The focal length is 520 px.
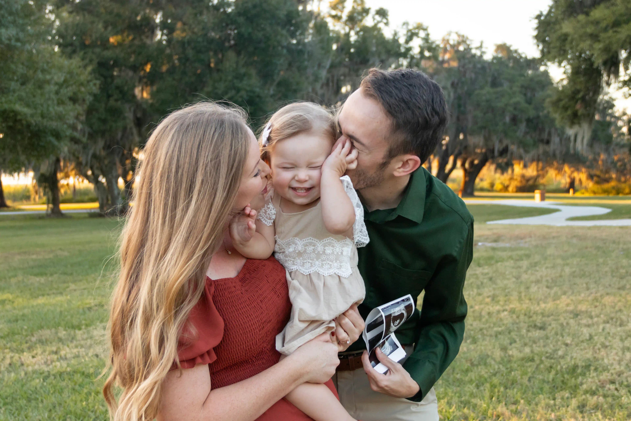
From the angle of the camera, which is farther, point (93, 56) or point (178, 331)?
point (93, 56)

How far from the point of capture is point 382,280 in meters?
2.17

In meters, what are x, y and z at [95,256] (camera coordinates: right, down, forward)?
(-4.76, 1.00, 11.36)

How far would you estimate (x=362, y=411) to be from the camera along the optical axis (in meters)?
2.27

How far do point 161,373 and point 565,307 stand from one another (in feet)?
20.1

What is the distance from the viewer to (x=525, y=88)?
34.8m

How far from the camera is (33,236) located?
17.2m

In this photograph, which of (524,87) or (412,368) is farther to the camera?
(524,87)

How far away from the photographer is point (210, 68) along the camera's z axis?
2066 cm

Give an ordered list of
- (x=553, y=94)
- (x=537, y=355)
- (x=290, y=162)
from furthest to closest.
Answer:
(x=553, y=94) → (x=537, y=355) → (x=290, y=162)

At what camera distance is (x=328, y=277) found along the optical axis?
6.25 ft

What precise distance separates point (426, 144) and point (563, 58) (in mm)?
13450

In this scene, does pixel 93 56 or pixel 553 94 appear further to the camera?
pixel 93 56

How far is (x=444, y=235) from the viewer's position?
2078 mm

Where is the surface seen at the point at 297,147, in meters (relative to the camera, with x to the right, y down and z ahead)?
(-0.07, -0.25, 2.04)

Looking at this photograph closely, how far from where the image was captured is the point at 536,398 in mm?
3998

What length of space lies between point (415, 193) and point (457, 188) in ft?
185

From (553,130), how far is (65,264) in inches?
1275

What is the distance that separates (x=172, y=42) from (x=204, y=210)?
2134cm

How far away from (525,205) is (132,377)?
27265 mm

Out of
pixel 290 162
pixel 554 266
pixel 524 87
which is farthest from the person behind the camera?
pixel 524 87

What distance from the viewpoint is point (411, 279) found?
214 centimetres

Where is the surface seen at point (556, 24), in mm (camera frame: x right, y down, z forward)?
(6572, -5056, 14281)
